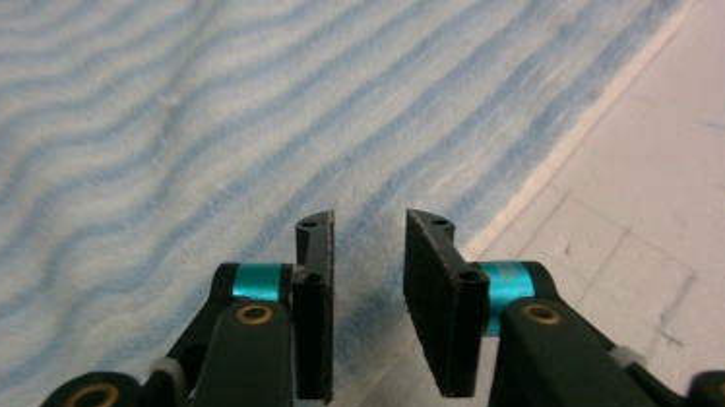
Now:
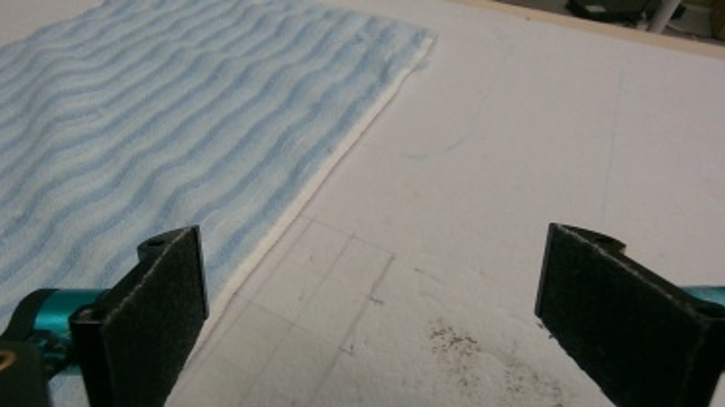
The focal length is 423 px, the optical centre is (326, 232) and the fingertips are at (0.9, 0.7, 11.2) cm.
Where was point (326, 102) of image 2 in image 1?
[580, 26]
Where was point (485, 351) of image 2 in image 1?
out of view
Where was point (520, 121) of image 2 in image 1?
out of view
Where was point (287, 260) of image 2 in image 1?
[534, 247]
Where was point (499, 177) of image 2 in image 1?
out of view
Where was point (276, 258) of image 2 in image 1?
[518, 241]
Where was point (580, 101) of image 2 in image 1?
out of view
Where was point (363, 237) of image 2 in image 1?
[644, 235]
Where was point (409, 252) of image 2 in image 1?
[719, 275]
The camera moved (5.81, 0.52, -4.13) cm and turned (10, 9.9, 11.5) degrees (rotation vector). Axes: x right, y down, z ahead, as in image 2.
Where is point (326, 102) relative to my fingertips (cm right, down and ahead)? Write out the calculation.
Match in image 1: (580, 26)
Lens distortion: small
With the camera's turn undone = (580, 26) rotated by (-10, -9.9, -11.5) degrees = (444, 89)
Parallax in x = 444 − 326 = 118 px
Pixels from centre = 444 − 326 = 118 px
Depth = (focal length × move right − pixels from centre × move ahead) ÷ parallax = (423 × 5.81 − 118 × (-4.13)) ÷ 118 = (2457.63 − (-487.34)) ÷ 118 = 2944.97 ÷ 118 = 25.0 cm
Right of the camera = (x − centre x) × depth ÷ focal length = (326 − 326) × 25.0 ÷ 423 = 0.0 cm
Down from the camera = (y − centre y) × depth ÷ focal length = (102 − 232) × 25.0 ÷ 423 = -7.7 cm
From the fingertips = (right, down, depth) − fingertips = (0.0, -7.7, 25.0) − (0.9, 0.7, 11.2) = (-0.9, -8.4, 13.8) cm
Between the fingers? no
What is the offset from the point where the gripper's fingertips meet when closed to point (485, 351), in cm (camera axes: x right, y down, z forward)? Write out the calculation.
Match in image 1: out of view, so can't triangulate
Depth by eye ≈ 14.7 cm
Right of the camera = (x − centre x) × depth ÷ focal length = (485 − 326) × 14.7 ÷ 423 = 5.5 cm
Down from the camera = (y − centre y) × depth ÷ focal length = (351 − 232) × 14.7 ÷ 423 = 4.1 cm
From the fingertips = (right, down, depth) − fingertips = (5.5, 4.1, 14.7) − (0.9, 0.7, 11.2) = (4.6, 3.4, 3.5) cm
Between the fingers? no
